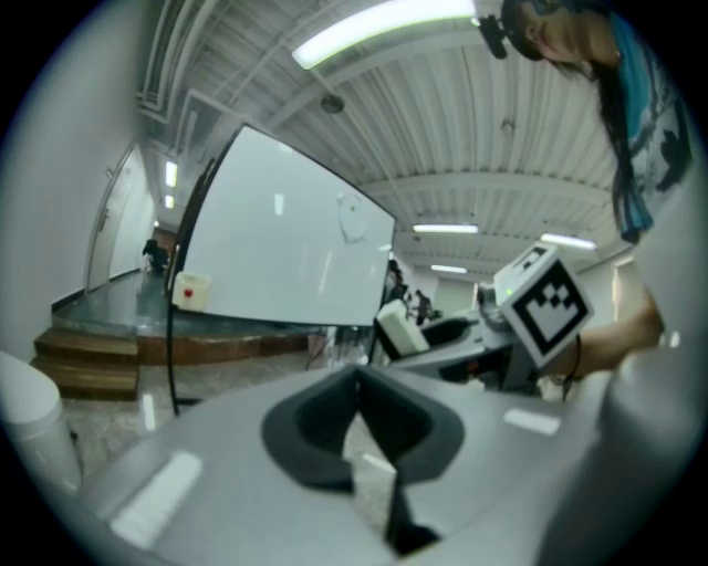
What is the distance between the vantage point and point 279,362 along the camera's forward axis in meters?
1.901

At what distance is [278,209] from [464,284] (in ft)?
17.701

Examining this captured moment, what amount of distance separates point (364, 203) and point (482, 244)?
4032mm

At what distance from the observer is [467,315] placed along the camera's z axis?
179mm

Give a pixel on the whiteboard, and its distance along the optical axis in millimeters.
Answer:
[277, 255], 743 millimeters

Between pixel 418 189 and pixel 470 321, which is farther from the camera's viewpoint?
pixel 418 189

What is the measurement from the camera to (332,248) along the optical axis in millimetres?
942

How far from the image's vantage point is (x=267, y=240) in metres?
0.703

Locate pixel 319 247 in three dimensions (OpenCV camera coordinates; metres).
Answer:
(-0.200, -0.196, 0.887)

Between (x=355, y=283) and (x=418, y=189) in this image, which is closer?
(x=355, y=283)

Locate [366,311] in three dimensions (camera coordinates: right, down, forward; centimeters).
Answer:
(7.8, 20.2, 117.1)

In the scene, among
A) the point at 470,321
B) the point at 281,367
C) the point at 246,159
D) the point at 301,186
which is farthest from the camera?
the point at 281,367

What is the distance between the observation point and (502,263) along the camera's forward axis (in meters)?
3.967

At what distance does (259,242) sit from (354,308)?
2.267 feet

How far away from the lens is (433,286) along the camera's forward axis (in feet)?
15.119

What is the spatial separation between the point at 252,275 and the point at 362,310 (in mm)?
721

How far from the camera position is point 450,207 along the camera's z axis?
2.649 meters

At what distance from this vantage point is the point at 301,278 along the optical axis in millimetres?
834
